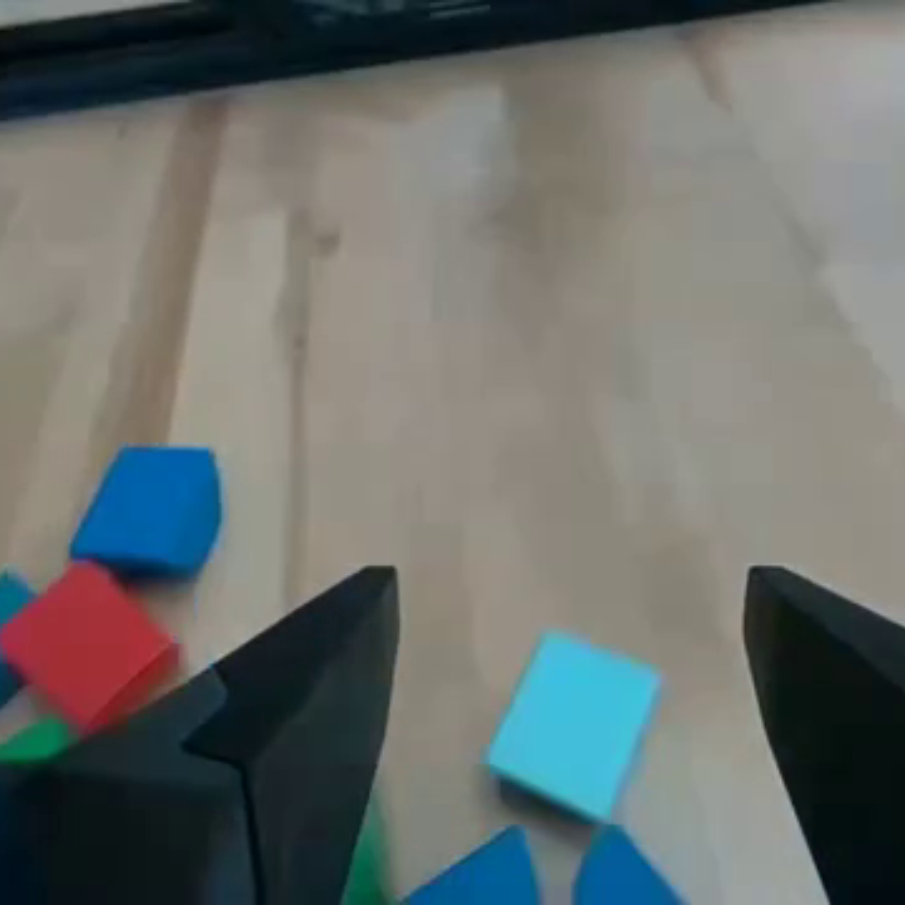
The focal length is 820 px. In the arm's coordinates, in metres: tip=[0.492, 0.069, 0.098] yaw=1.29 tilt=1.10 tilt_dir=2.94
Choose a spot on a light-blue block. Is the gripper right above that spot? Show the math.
Light-blue block: at (571, 725)
Spot straight below the gripper: (603, 810)
Gap right in the picture: about -0.005 m
Gap up in the picture: about 0.018 m
Picture right, in the arm's axes = (cos(yaw), sin(yaw)) = (cos(1.29), sin(1.29)) = (0.277, 0.961)
Picture up, in the arm's axes = (-sin(yaw), cos(yaw)) = (-0.961, 0.277)
Move = gap right * picture right + gap up * picture up = -0.005 * (0.277, 0.961) + 0.018 * (-0.961, 0.277) = (-0.019, 0.000) m
Target = tip + move = (0.492, 0.069) + (-0.019, 0.000) = (0.473, 0.069) m
Length of the move = sqrt((-0.019)^2 + 0.000^2) = 0.019 m
Lined up (within 0.02 m)? 0.019 < 0.02, so yes
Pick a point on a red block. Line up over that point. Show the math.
Red block: at (86, 639)
Spot straight below the gripper: (603, 810)
Gap right in the picture: about -0.126 m
Gap up in the picture: about 0.043 m
Picture right, in the arm's axes = (cos(yaw), sin(yaw)) = (cos(1.29), sin(1.29)) = (0.277, 0.961)
Picture up, in the arm's axes = (-sin(yaw), cos(yaw)) = (-0.961, 0.277)
Move = gap right * picture right + gap up * picture up = -0.126 * (0.277, 0.961) + 0.043 * (-0.961, 0.277) = (-0.076, -0.109) m
Target = tip + move = (0.492, 0.069) + (-0.076, -0.109) = (0.416, -0.040) m
Length of the move = sqrt((-0.076)^2 + (-0.109)^2) = 0.133 m
Lined up to begin with (within 0.02 m)? 0.133 >= 0.02, so no
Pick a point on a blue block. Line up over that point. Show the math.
Blue block: at (152, 504)
Spot straight below the gripper: (603, 810)
Gap right in the picture: about -0.119 m
Gap up in the picture: about 0.083 m
Picture right, in the arm's axes = (cos(yaw), sin(yaw)) = (cos(1.29), sin(1.29)) = (0.277, 0.961)
Picture up, in the arm's axes = (-sin(yaw), cos(yaw)) = (-0.961, 0.277)
Move = gap right * picture right + gap up * picture up = -0.119 * (0.277, 0.961) + 0.083 * (-0.961, 0.277) = (-0.113, -0.091) m
Target = tip + move = (0.492, 0.069) + (-0.113, -0.091) = (0.379, -0.022) m
Length of the move = sqrt((-0.113)^2 + (-0.091)^2) = 0.145 m
Lined up to begin with (within 0.02 m)? 0.145 >= 0.02, so no
